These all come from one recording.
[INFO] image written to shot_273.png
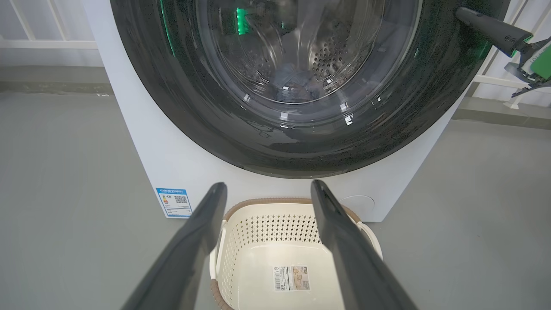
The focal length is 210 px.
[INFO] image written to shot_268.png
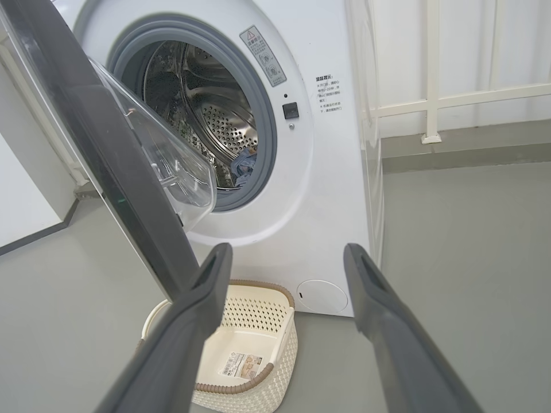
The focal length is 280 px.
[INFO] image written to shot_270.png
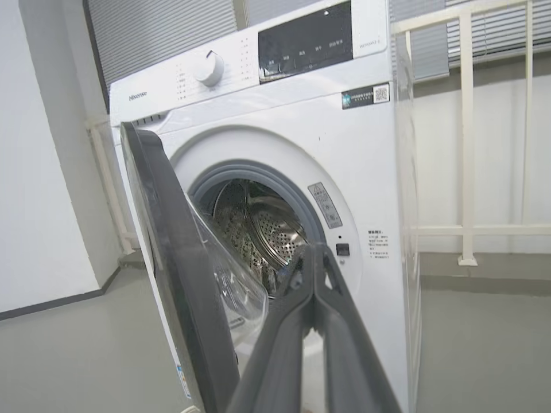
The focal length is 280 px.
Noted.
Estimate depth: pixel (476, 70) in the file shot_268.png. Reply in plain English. Close to 886 millimeters.
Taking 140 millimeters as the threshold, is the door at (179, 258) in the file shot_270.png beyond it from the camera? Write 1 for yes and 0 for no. 1
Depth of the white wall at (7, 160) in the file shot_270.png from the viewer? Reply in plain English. It's 1410 millimeters away.
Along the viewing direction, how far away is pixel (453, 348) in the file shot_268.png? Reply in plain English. Depth: 471 millimeters.
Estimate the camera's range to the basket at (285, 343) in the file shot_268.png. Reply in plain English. Estimated at 442 millimeters.
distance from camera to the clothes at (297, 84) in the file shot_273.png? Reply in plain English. Somewhere near 331 millimeters.
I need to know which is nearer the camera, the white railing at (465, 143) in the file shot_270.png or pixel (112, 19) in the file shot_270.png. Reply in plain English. The white railing at (465, 143) in the file shot_270.png is nearer.
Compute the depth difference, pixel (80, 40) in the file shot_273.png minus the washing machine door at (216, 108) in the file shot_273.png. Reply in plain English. By about 574 millimeters.
